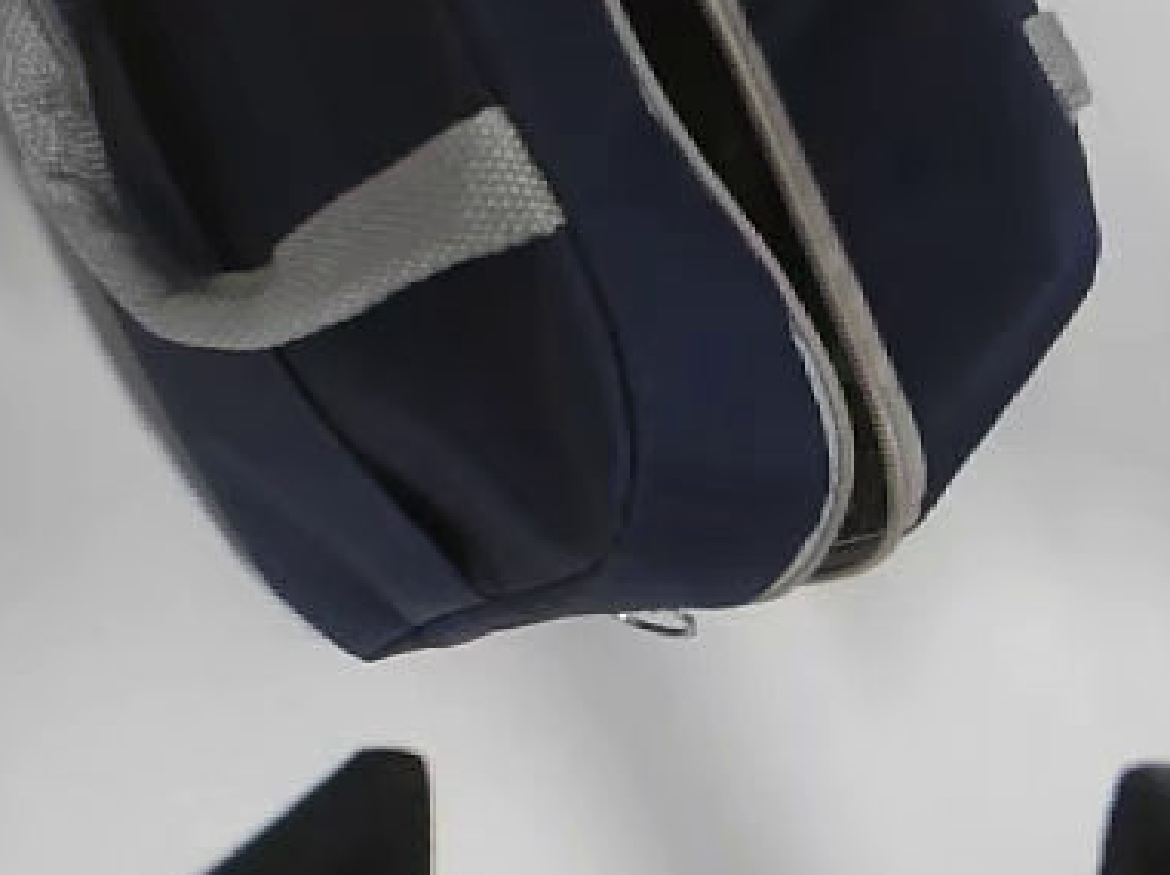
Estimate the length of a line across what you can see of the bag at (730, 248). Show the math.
Real size ≈ 18.2 cm
Edges: (69, 248), (1097, 248)
Size in pixels = 1097 - 69 = 1028 px
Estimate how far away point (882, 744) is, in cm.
45.3
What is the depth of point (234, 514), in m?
0.35
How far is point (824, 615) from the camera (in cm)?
44.9
